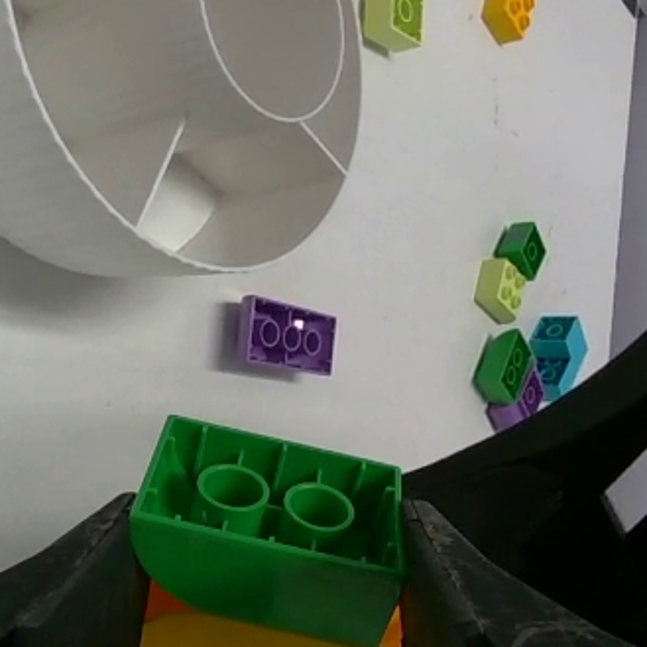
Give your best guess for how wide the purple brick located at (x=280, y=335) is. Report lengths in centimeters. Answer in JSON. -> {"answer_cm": 3.1}
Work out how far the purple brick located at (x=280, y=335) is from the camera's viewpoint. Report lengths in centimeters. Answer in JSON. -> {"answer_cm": 38.4}
